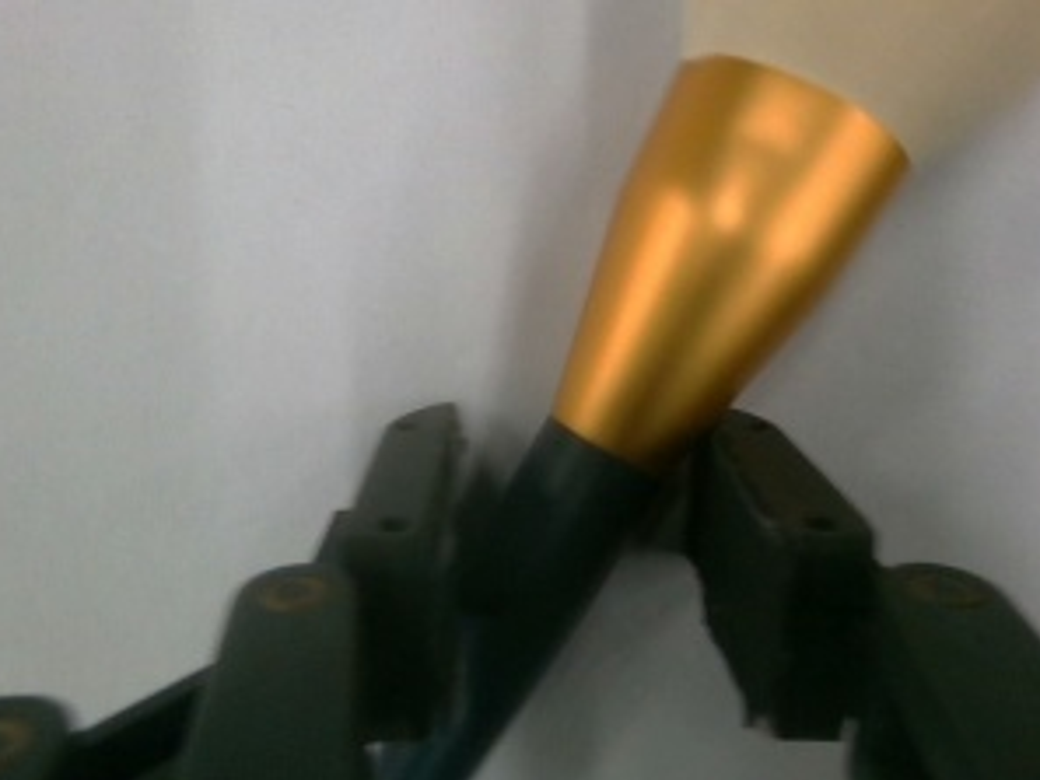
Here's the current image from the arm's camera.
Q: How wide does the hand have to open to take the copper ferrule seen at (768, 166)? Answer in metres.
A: ~0.02 metres.
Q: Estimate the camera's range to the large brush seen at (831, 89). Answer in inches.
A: ~3 inches.
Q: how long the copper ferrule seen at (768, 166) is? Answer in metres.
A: ~0.05 metres.
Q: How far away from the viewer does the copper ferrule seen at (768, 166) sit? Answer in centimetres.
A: ~8 centimetres.
